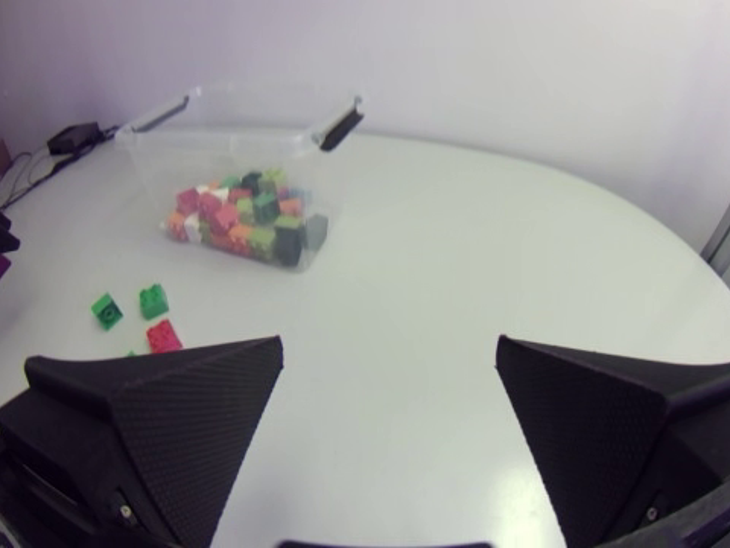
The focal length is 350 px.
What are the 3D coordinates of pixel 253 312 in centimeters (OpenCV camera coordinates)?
(-12.4, 4.3, 36.8)

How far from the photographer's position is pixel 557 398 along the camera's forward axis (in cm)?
6.7

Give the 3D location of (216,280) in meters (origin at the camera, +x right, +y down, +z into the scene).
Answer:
(-0.183, 0.010, 0.399)

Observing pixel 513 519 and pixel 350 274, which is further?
pixel 350 274

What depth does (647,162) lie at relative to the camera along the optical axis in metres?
0.55

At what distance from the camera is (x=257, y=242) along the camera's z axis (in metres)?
0.39

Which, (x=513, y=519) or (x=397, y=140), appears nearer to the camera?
(x=513, y=519)

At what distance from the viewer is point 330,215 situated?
0.43 meters

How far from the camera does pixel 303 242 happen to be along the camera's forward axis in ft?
1.23

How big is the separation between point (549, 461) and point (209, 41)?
2.949ft

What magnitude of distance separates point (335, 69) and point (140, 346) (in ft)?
1.99

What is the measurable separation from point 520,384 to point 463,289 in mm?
313

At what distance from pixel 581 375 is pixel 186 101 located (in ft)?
1.82

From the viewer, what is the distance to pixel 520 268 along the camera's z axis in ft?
1.36

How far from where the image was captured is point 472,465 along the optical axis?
0.25 meters

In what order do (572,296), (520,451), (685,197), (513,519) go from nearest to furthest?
1. (513,519)
2. (520,451)
3. (572,296)
4. (685,197)

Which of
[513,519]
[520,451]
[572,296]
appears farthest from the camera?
[572,296]

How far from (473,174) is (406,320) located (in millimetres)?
350

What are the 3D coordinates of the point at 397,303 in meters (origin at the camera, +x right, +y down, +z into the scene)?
(0.036, 0.033, 0.377)

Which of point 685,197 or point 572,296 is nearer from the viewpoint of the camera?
point 572,296

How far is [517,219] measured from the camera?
489mm

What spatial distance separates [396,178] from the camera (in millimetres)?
564

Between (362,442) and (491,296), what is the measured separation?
222 mm
